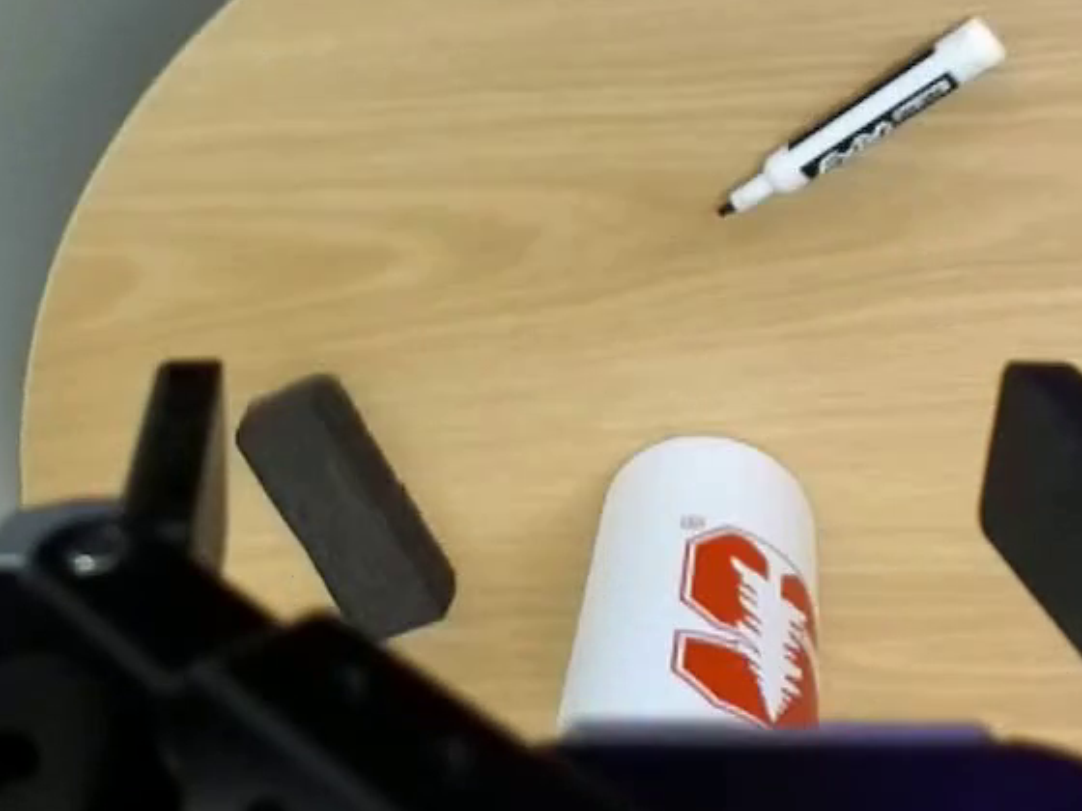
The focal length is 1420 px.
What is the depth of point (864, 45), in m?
0.53
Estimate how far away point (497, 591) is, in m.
0.67
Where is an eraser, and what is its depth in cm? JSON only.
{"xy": [348, 506], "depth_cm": 65.2}
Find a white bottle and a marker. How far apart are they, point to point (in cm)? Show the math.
White bottle: at (692, 601), depth ≈ 50.9 cm
Marker: at (868, 116), depth ≈ 52.3 cm
Offset across the image ≈ 18.9 cm
Depth offset = 52.3 − 50.9 = 1.4 cm
Straight-line distance = √(offset across the image² + depth offset²) = √(18.9² + 1.4²) = 19.0 cm
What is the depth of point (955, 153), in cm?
53.6
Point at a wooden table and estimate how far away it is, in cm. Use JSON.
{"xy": [443, 78], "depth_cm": 57.8}
